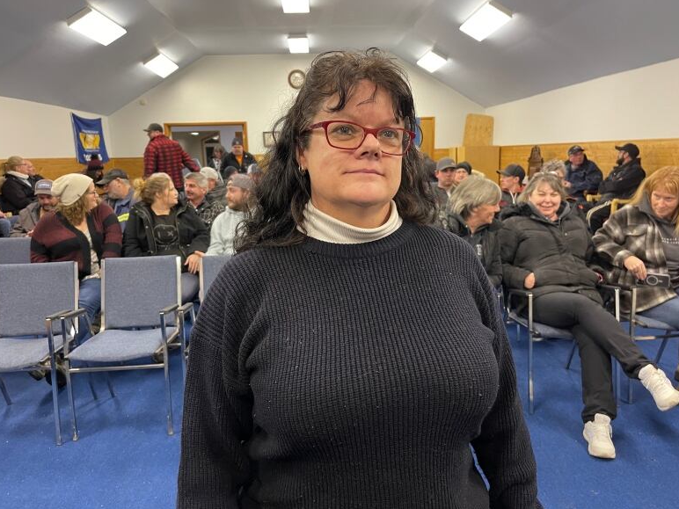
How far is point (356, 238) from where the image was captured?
887mm

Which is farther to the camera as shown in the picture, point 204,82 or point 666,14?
point 204,82

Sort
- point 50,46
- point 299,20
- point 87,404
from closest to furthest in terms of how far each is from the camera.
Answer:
point 87,404 < point 50,46 < point 299,20

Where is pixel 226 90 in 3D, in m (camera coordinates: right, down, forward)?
(-2.46, -3.56, 10.14)

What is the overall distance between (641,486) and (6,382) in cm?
356

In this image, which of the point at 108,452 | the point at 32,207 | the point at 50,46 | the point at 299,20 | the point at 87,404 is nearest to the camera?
the point at 108,452

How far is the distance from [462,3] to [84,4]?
485cm

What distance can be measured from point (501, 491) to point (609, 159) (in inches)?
270

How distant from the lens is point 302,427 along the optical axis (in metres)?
0.76

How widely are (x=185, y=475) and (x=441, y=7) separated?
24.2 ft

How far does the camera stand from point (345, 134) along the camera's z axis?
849mm

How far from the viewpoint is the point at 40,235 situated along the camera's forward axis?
3.10 m

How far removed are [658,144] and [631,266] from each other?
12.5 feet

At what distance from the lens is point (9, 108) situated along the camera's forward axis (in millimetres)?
6725

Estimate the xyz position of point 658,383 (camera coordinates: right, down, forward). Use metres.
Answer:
(1.47, 0.60, 2.16)

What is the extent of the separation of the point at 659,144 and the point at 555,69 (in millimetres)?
2170

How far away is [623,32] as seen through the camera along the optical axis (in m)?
5.30

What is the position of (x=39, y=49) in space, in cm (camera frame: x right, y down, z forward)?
(-395, -269, 612)

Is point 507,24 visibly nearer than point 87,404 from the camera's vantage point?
No

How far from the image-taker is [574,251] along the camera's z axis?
2.82 meters

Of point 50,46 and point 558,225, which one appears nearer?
point 558,225

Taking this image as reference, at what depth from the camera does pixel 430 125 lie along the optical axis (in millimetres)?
10574

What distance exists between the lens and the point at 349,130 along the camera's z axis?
2.79 feet
